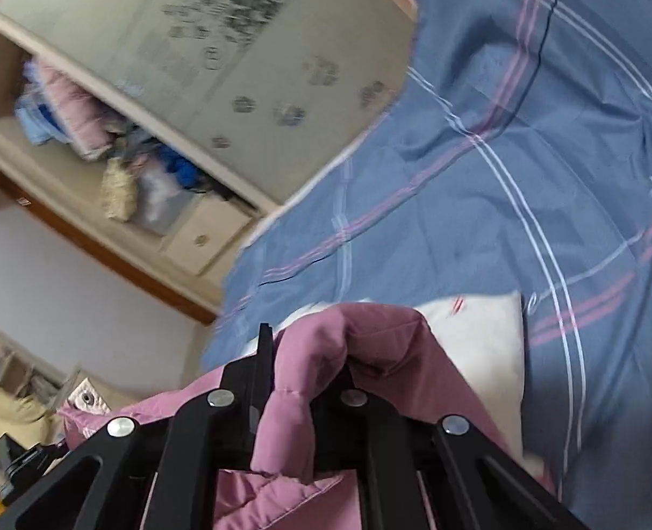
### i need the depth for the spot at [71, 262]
1.710 m.

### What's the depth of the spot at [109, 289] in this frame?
1.865 m.

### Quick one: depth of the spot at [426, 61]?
0.498 m.

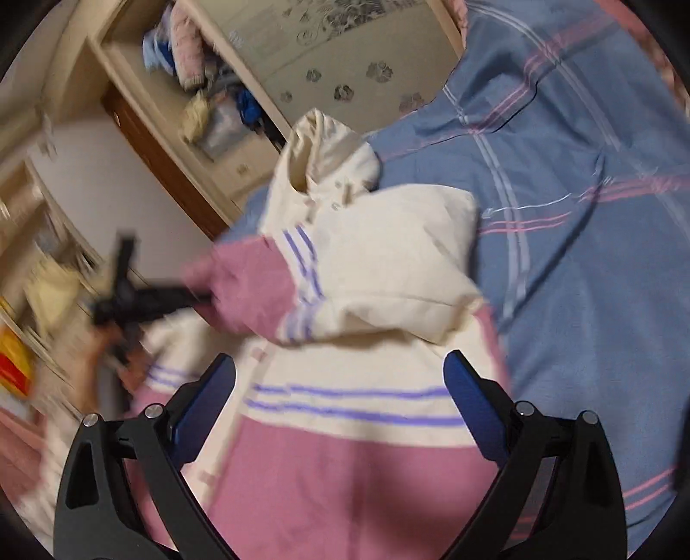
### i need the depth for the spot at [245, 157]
1.114 m.

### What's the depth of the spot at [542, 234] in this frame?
0.219 m.

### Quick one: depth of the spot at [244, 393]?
0.270 m.

